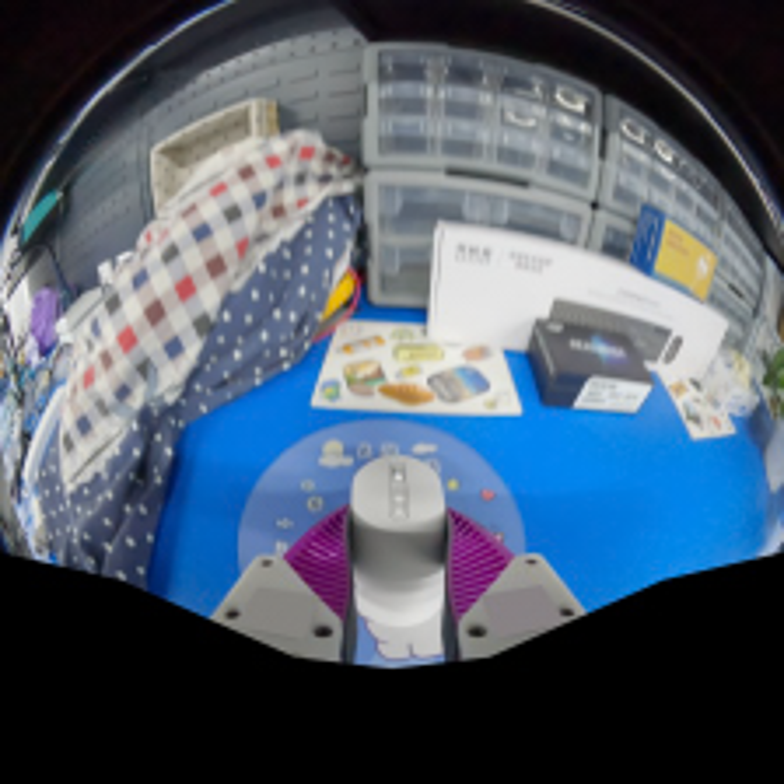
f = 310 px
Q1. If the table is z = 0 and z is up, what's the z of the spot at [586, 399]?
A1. Approx. 1.7cm.

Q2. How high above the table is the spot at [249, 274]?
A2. Approx. 11.5cm.

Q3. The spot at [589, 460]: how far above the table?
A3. Approx. 0.0cm.

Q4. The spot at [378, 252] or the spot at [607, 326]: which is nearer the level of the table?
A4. The spot at [607, 326].

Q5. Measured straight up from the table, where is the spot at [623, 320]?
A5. Approx. 7.3cm.

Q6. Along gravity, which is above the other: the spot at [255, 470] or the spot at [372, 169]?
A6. The spot at [372, 169].

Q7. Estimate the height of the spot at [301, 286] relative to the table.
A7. Approx. 8.9cm.

